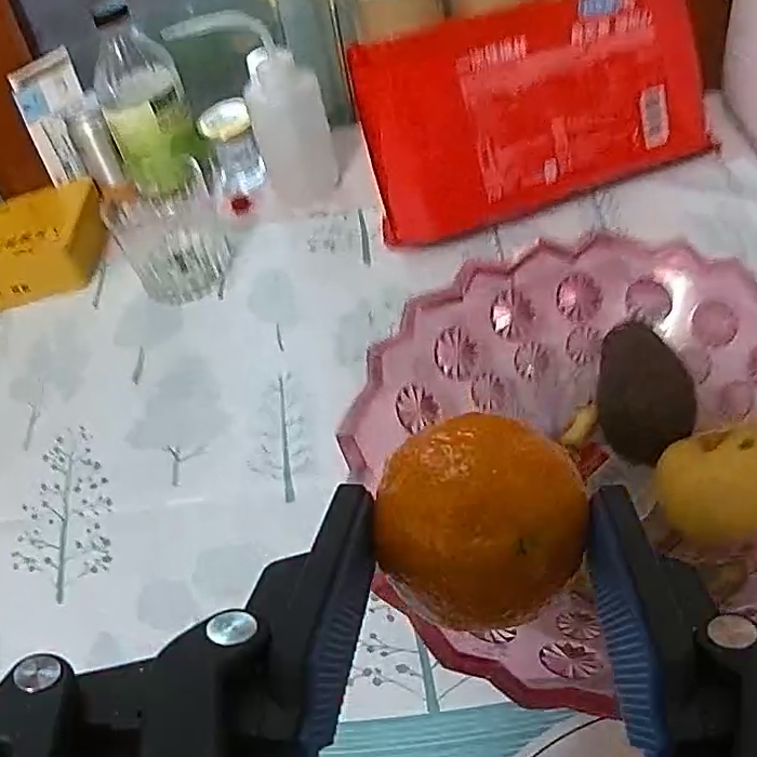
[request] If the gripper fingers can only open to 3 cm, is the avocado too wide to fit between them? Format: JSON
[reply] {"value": true}
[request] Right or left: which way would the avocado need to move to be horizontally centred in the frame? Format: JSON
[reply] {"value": "left"}
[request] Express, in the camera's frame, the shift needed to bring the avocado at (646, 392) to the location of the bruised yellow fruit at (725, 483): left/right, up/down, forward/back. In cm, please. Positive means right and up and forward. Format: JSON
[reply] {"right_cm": 2.5, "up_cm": -3.9, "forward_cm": -5.6}
